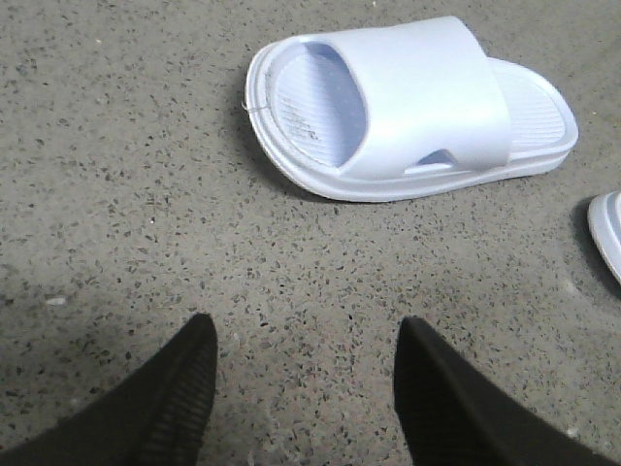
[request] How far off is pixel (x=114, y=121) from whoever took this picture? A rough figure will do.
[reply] roughly 8 in
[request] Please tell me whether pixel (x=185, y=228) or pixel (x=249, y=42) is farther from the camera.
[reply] pixel (x=249, y=42)
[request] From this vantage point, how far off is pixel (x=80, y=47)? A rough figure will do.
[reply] roughly 9 in
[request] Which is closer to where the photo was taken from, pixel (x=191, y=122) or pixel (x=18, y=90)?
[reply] pixel (x=18, y=90)
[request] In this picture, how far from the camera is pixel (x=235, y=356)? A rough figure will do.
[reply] roughly 8 in
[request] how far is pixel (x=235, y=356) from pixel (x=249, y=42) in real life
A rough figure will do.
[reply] roughly 7 in
